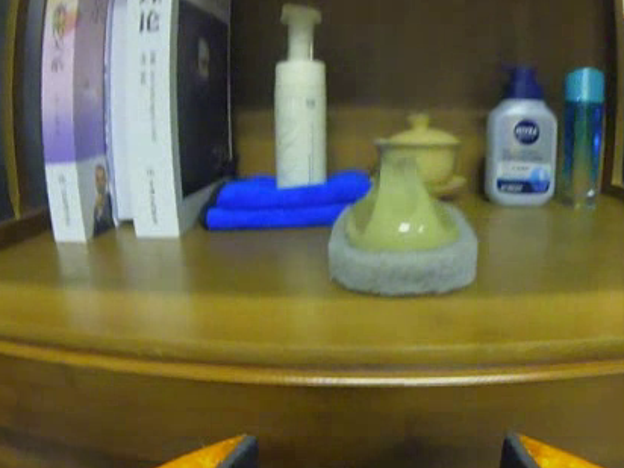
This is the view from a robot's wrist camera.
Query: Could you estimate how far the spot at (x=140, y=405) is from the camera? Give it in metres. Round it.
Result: It's 0.17 m away.
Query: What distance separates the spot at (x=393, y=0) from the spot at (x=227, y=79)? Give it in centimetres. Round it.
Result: Roughly 19 cm.
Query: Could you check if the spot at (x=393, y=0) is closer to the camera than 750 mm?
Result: yes
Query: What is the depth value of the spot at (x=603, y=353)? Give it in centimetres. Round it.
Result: The camera is 16 cm from the spot at (x=603, y=353).
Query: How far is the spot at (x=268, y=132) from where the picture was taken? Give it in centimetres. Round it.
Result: That's 50 cm.
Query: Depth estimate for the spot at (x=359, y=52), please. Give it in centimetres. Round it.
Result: Roughly 47 cm from the viewpoint.
